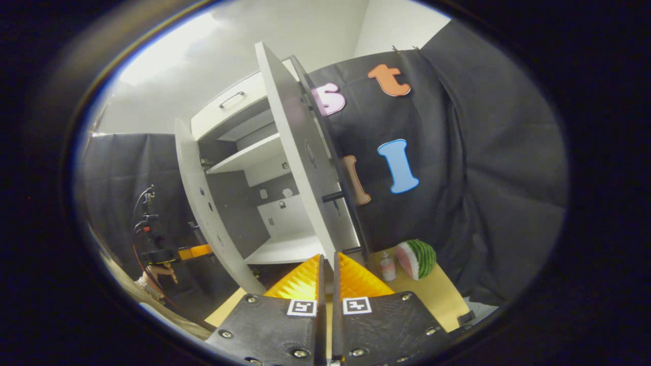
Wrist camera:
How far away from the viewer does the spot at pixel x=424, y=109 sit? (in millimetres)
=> ~395mm
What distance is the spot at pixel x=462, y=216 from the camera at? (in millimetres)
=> ~445mm
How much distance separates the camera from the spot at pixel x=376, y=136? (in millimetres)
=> ~489mm
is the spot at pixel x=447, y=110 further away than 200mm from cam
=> yes
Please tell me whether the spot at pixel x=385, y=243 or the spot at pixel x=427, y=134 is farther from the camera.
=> the spot at pixel x=385, y=243
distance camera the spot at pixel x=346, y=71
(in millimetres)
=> ~463mm
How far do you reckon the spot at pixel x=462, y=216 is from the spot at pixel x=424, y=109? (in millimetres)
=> ~462mm
